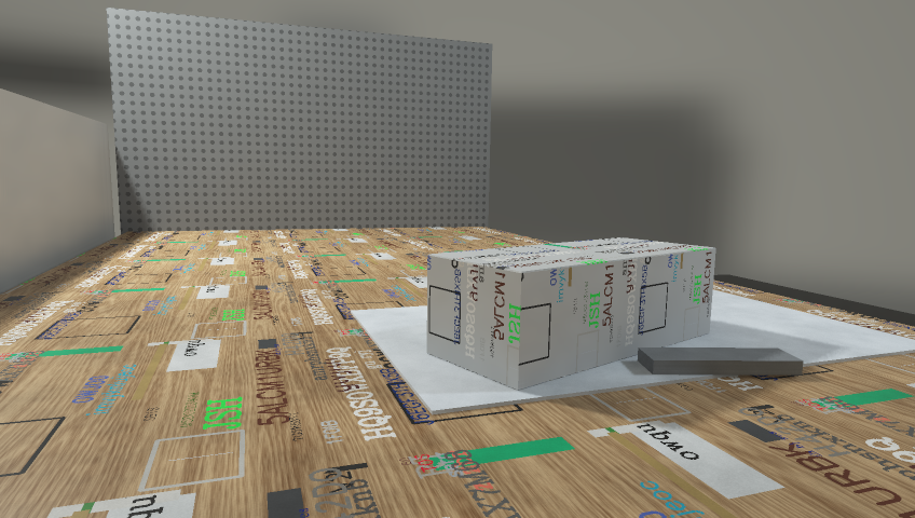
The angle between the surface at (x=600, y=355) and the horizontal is 90°.
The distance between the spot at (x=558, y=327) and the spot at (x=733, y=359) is 12.2 cm.
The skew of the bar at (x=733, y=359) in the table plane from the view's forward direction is 87°.
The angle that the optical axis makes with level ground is 8°.
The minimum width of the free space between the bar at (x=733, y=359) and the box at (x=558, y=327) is 0.7 cm.
